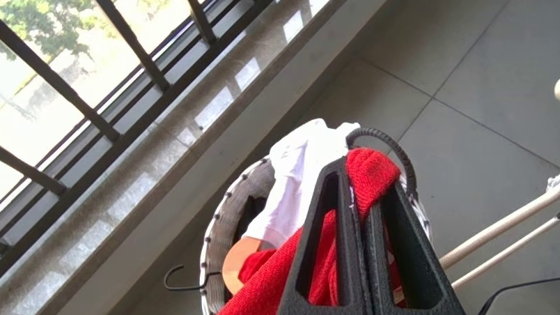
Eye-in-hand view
the spot at column 304, row 13 or the spot at column 556, row 1 nearer to camera
(A) the spot at column 304, row 13
(B) the spot at column 556, row 1
=> A
Camera distance of the spot at column 491, row 162?
(A) 103 centimeters
(B) 221 centimeters
(C) 48 centimeters
(D) 22 centimeters
=> A
Is the spot at column 133, row 302 more distant from the camera than 300 centimeters?
(A) No
(B) Yes
=> A
